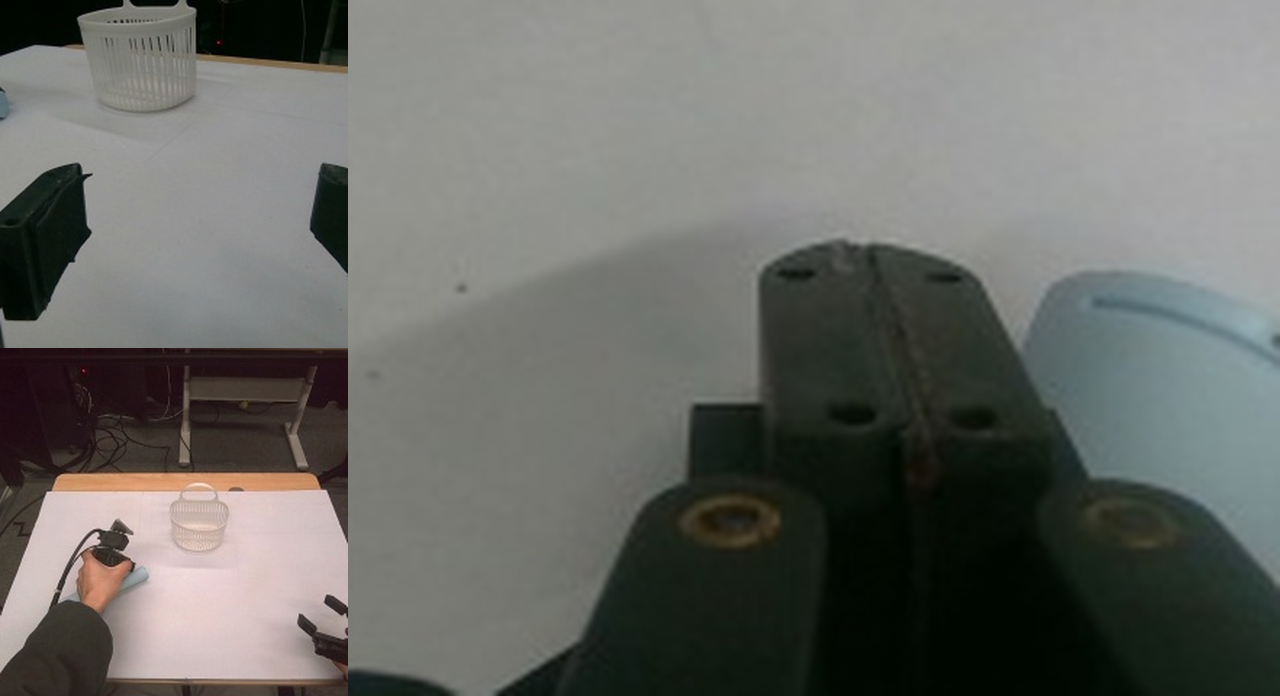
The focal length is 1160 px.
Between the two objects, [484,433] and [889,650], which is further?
[484,433]

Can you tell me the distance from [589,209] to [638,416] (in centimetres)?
2.1

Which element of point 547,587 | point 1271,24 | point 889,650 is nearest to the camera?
point 889,650

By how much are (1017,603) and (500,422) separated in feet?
0.190

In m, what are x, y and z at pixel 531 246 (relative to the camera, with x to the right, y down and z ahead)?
(-0.028, -0.010, 0.116)

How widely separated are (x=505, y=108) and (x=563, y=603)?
0.163 feet

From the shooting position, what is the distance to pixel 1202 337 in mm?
95

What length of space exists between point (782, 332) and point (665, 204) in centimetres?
3.1

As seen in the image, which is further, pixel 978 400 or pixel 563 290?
pixel 563 290

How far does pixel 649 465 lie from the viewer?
115 mm

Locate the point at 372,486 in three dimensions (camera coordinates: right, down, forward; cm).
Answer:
(-4.3, 1.3, 11.0)

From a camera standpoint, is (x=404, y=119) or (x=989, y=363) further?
(x=404, y=119)

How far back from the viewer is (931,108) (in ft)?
0.408

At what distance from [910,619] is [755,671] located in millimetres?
22

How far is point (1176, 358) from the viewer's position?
95mm

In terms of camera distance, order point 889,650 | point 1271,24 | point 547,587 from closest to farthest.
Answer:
point 889,650
point 547,587
point 1271,24

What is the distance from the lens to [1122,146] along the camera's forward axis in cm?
12.8

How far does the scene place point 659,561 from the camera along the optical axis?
70 millimetres

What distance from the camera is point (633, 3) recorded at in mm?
120

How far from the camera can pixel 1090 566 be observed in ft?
0.231

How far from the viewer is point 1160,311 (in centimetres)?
9.7

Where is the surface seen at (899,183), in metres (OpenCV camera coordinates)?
(0.009, -0.017, 0.123)
